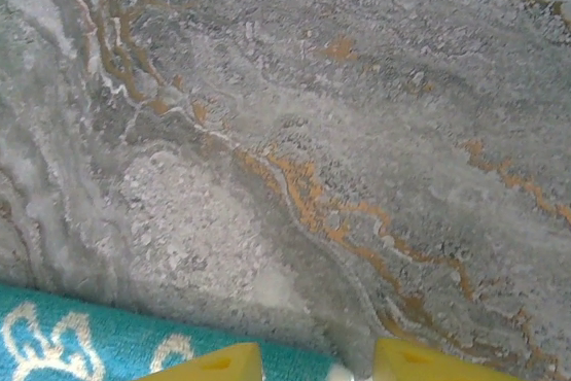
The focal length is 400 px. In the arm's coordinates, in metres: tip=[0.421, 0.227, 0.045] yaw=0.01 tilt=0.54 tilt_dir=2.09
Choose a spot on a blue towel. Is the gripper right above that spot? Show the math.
Blue towel: at (55, 350)
Where the gripper would land: (342, 328)
Error right in the picture ≈ -0.094 m
Error up in the picture ≈ -0.009 m
Picture right, in the arm's axes = (cos(yaw), sin(yaw)) = (cos(0.01), sin(0.01)) = (1.000, 0.010)
Picture up, in the arm's axes = (-sin(yaw), cos(yaw)) = (-0.010, 1.000)
Move = error right × picture right + error up × picture up = -0.094 × (1.000, 0.010) + (-0.009) × (-0.010, 1.000) = (-0.094, -0.010) m
Target = tip + move = (0.421, 0.227) + (-0.094, -0.010) = (0.327, 0.217) m
Length of the move = √((-0.094)² + (-0.010)²) = 0.095 m
Lined up (within 0.02 m)? 0.095 ≥ 0.02, so no
